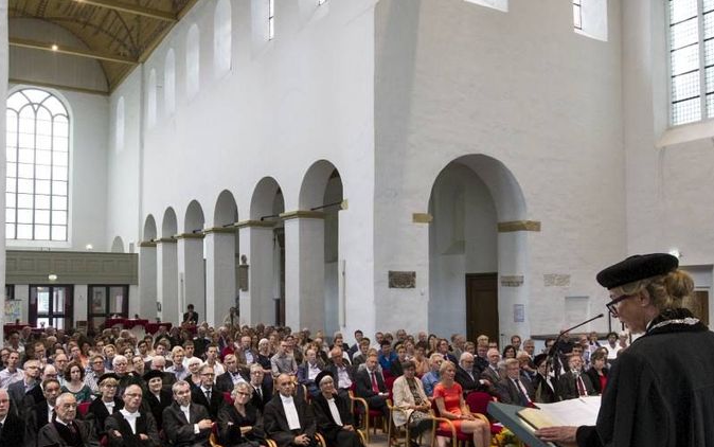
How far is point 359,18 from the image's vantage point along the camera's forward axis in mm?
14077

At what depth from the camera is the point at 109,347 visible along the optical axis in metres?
10.0

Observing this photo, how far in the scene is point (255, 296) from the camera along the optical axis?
1800 centimetres

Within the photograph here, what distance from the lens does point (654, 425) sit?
2.16m

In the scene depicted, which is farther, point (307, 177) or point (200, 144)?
point (200, 144)

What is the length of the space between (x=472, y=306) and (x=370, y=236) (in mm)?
5489

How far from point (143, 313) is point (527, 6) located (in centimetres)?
1682

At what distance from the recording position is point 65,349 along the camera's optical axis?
1147 cm

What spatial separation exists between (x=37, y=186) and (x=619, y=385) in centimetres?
3019

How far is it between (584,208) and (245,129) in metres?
8.54

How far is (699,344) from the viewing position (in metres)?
2.29

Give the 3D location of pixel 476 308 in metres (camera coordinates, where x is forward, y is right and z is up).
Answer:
(17.89, 2.90, -2.09)

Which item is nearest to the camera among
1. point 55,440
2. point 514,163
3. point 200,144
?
point 55,440

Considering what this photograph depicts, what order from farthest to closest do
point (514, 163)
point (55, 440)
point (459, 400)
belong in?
point (514, 163) > point (459, 400) > point (55, 440)

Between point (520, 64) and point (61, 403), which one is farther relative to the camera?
point (520, 64)

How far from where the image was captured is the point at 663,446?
84.6 inches

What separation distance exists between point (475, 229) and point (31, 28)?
19816 millimetres

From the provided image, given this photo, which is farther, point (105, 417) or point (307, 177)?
point (307, 177)

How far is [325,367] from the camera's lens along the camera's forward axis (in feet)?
33.0

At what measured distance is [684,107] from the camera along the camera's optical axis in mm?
16330

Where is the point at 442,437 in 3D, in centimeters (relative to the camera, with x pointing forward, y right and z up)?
(818, 95, -241)

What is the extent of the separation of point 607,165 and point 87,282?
17190 millimetres

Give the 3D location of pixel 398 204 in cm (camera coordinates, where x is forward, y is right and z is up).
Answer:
(1376, 78, 35)
